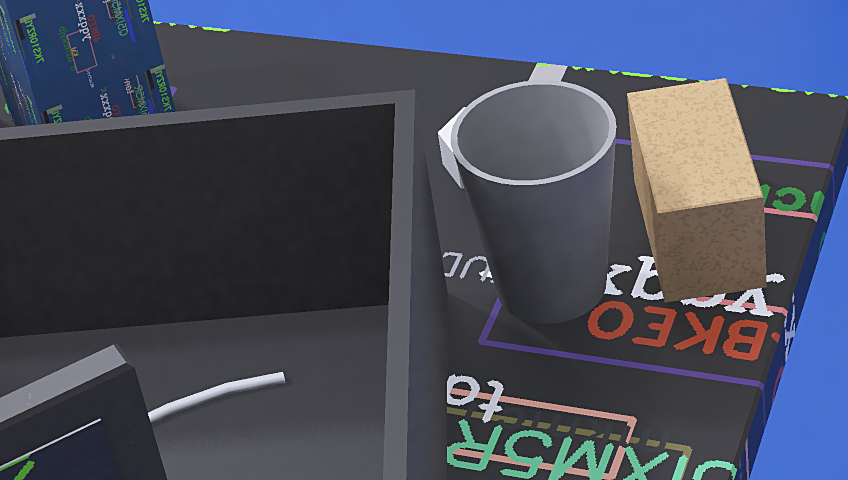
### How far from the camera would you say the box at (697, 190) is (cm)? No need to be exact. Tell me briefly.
Roughly 101 centimeters from the viewpoint.

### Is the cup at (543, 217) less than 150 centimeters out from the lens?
yep

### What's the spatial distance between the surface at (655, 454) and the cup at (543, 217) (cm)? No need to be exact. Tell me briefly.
~11 centimeters

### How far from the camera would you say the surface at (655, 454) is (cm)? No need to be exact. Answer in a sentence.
The camera is 97 centimeters from the surface at (655, 454).

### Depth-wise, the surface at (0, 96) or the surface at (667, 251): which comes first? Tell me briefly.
The surface at (667, 251).

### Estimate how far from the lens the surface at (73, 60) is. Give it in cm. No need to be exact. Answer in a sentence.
The depth is 109 centimeters.

